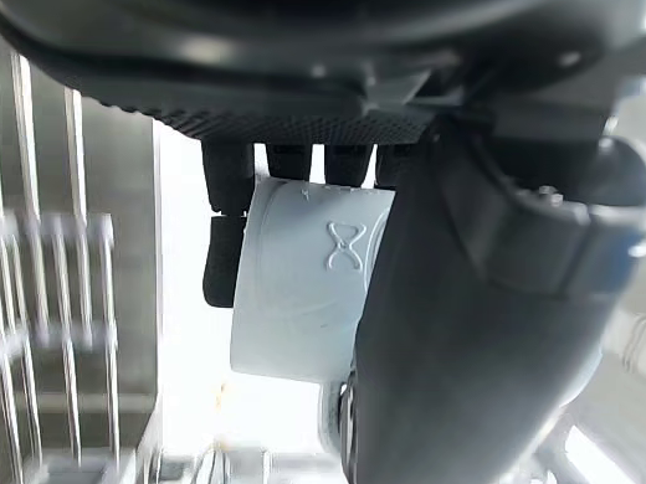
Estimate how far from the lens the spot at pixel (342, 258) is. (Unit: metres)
approximately 0.102 metres
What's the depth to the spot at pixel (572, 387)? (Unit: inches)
approximately 2.1 inches
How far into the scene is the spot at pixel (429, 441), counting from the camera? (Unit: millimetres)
approximately 62 millimetres
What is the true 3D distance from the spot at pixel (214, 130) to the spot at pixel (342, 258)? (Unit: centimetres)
approximately 4.8 centimetres
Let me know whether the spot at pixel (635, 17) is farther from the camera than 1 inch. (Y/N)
Y
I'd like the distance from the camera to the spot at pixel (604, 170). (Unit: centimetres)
approximately 4.9 centimetres
